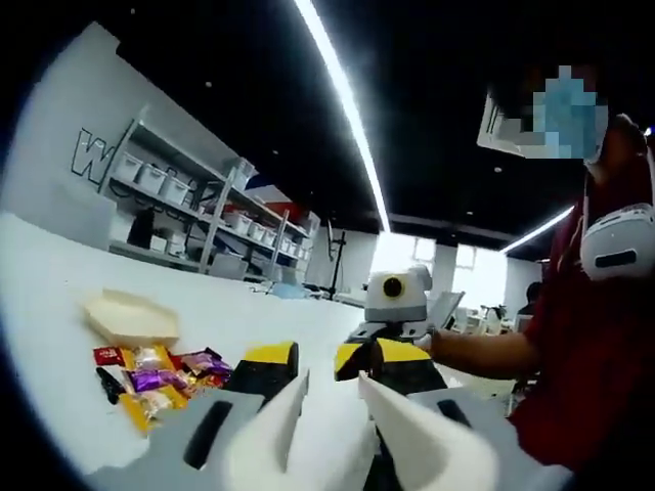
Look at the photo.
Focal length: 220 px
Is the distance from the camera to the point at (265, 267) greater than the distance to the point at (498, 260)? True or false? false
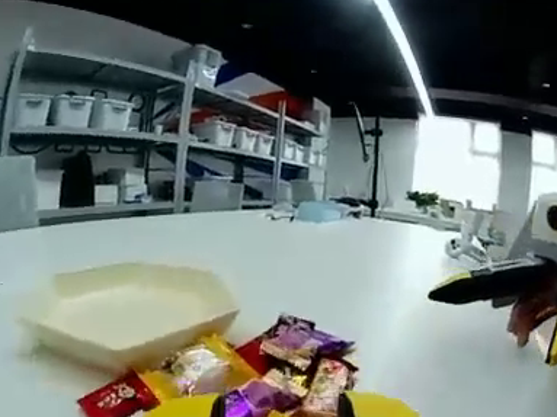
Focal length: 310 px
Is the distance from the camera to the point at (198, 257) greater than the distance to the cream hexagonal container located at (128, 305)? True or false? true
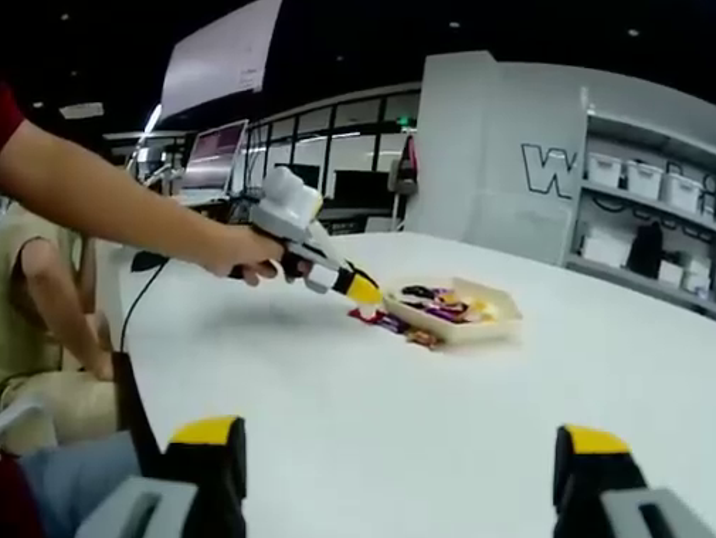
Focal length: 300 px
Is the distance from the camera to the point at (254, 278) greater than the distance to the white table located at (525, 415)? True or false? true
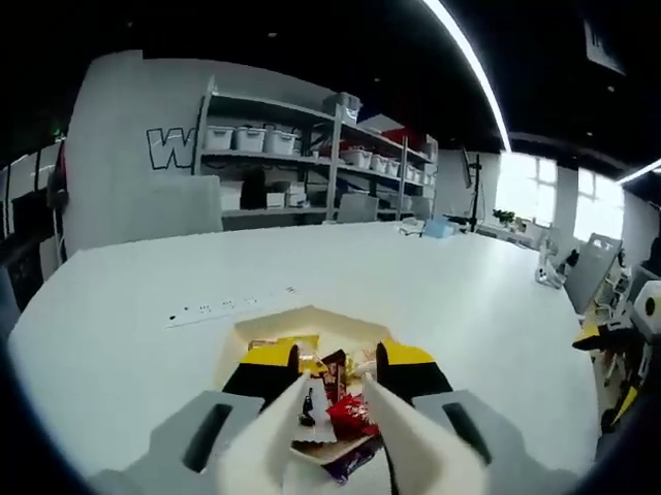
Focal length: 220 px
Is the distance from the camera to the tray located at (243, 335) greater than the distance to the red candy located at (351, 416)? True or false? true
